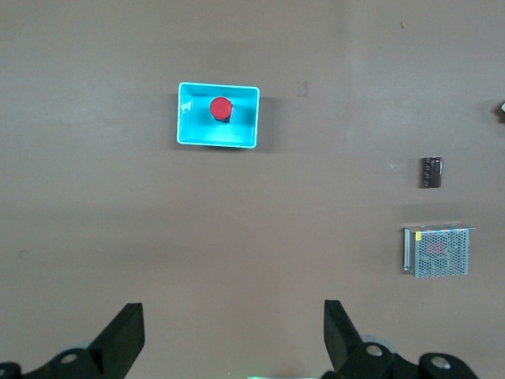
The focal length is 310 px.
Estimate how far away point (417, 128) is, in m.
0.616
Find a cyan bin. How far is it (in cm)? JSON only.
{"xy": [189, 118], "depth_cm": 60.3}
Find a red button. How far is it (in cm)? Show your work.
Pixel: (220, 106)
Edges: (217, 120), (224, 97)
Size in the image = √((224 - 217)² + (120 - 97)²) = 24 px
Physical size ≈ 4.1 cm
Distance = focal length · physical size / size in the image = 310 · 4.1 / 24 = 53.0 cm
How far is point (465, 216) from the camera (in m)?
0.641
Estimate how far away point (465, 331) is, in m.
0.675
